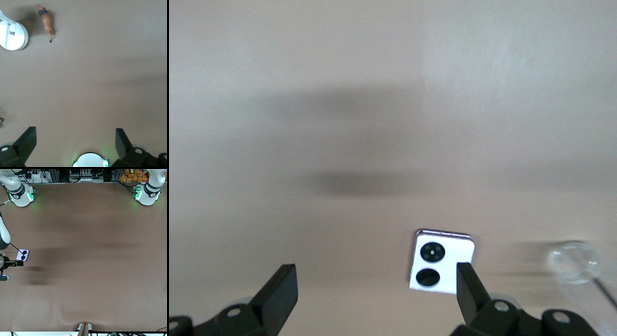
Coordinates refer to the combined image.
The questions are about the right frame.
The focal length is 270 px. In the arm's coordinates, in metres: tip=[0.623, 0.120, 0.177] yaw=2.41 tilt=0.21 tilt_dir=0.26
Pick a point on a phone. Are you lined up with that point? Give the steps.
Phone: pixel (441, 263)
Going straight down, the gripper lands at: (401, 173)
Offset right in the picture ≈ 0.055 m
Offset up in the picture ≈ -0.123 m
Picture right, in the arm's axes = (cos(yaw), sin(yaw)) = (cos(2.41), sin(2.41)) = (-0.744, 0.668)
Picture up, in the arm's axes = (-sin(yaw), cos(yaw)) = (-0.668, -0.744)
Move = offset right * picture right + offset up * picture up = 0.055 * (-0.744, 0.668) + (-0.123) * (-0.668, -0.744) = (0.041, 0.128) m
Goal = tip + move = (0.623, 0.120) + (0.041, 0.128) = (0.664, 0.248) m
Distance to move = sqrt(0.041^2 + 0.128^2) = 0.134 m
Lined up (within 0.02 m)? 0.134 >= 0.02, so no
